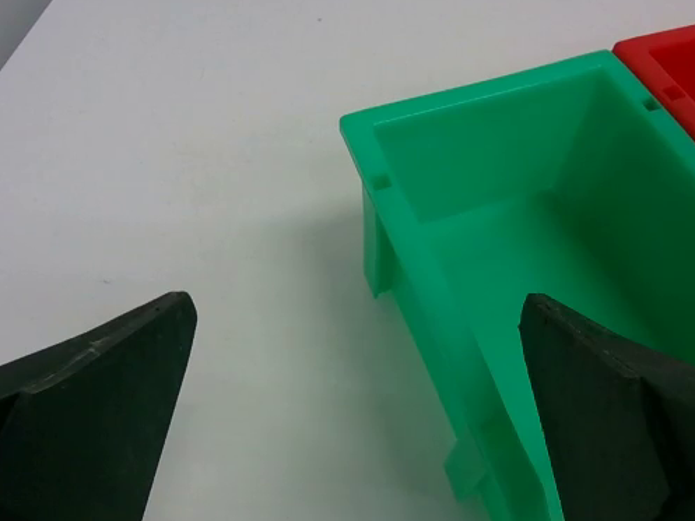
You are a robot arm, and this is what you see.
depth from camera for the spot at pixel (41, 302)
1. 13.3 centimeters 2. 7.0 centimeters 3. 3.6 centimeters 4. 25.5 centimeters
4
Would the spot at pixel (304, 158) be farther from the viewpoint than the spot at pixel (476, 330)?
1. Yes 2. No
1
Depth comparison between the spot at pixel (255, 316) and the spot at pixel (230, 38): which is farther?
1. the spot at pixel (255, 316) 2. the spot at pixel (230, 38)
2
Please tell me the depth of the spot at pixel (491, 222) as seen from the camera.
1. 40.9 centimeters 2. 26.3 centimeters
2
What's the depth of the spot at pixel (443, 254) in this frame?
1. 25.5 centimeters 2. 37.9 centimeters
1
Tell me the distance between the spot at pixel (491, 222) and the spot at pixel (443, 254).
1. 4.9 centimeters 2. 3.1 centimeters
2
